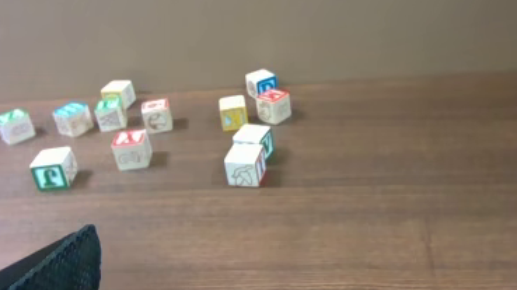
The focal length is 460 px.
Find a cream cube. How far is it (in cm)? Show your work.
Pixel: (244, 160)
Opposite edges: (245, 145), (245, 185)
Size in pixels = 185 - 145 = 40 px
Actual size: about 3.8 cm
Depth = focal length * actual size / size in pixels = 460 * 3.8 / 40 = 43.7 cm
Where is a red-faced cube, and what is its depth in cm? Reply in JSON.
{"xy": [272, 102], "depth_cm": 52.8}
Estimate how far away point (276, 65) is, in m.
0.63
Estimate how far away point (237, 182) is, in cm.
42.9
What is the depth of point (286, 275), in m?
0.33
